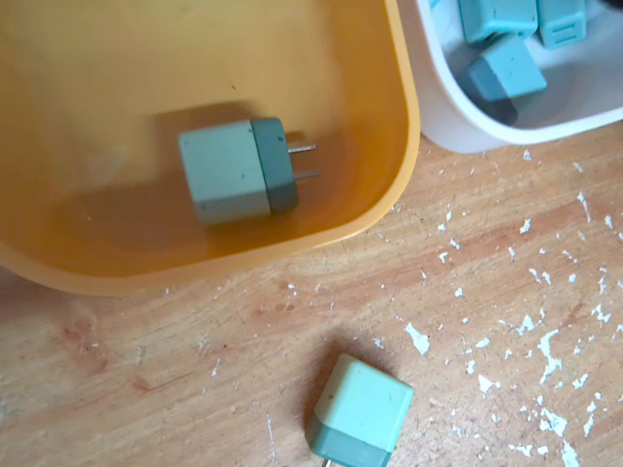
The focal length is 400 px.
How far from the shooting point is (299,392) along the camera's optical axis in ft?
0.707

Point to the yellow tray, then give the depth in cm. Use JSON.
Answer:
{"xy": [396, 99], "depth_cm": 17.7}

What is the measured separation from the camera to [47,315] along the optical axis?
0.671 feet

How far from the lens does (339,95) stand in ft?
0.756

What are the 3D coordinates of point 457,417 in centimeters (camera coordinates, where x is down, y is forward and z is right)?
(10.4, 22.7, 8.9)

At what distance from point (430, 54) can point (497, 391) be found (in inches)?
7.36

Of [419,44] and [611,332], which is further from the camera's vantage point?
[611,332]

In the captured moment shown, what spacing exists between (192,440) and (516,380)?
19.0 cm

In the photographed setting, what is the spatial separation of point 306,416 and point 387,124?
5.77 inches

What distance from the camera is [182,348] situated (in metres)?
0.210

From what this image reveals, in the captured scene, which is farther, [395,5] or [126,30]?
[126,30]

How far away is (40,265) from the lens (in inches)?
5.70

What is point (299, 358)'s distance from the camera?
21.8cm

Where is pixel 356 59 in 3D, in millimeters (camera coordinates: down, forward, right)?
(-82, 209, 24)

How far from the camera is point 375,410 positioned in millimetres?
194

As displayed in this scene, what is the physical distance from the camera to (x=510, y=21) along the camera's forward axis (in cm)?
22.8

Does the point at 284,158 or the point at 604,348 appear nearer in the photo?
the point at 284,158

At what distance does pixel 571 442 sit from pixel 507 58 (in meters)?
0.234
